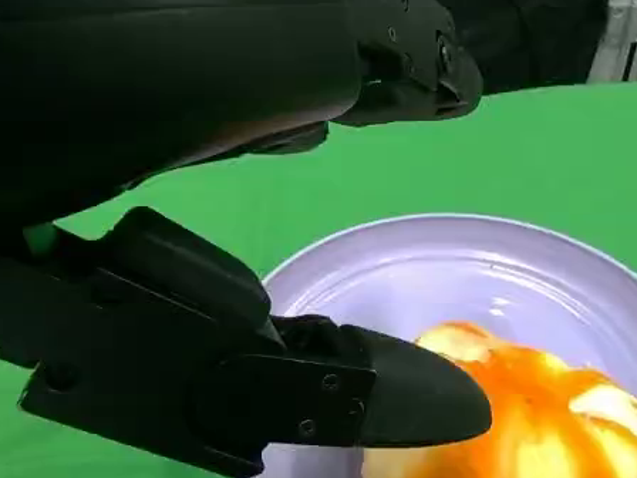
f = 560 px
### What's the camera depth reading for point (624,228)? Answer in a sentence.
Along the camera's viewing axis, point (624,228) is 313mm out.

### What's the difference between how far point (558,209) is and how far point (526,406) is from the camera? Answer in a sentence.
The range offset of point (558,209) beyond point (526,406) is 163mm.

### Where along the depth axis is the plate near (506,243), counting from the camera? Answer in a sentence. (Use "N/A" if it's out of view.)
The plate near (506,243) is at a depth of 286mm.

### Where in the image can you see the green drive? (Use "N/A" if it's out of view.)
N/A

